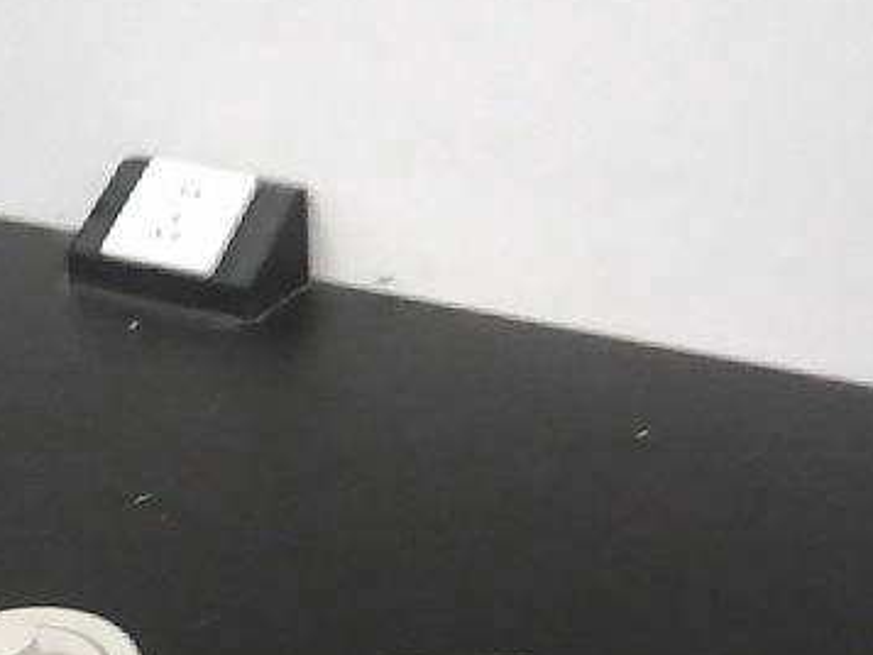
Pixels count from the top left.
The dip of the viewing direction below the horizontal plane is 25°.
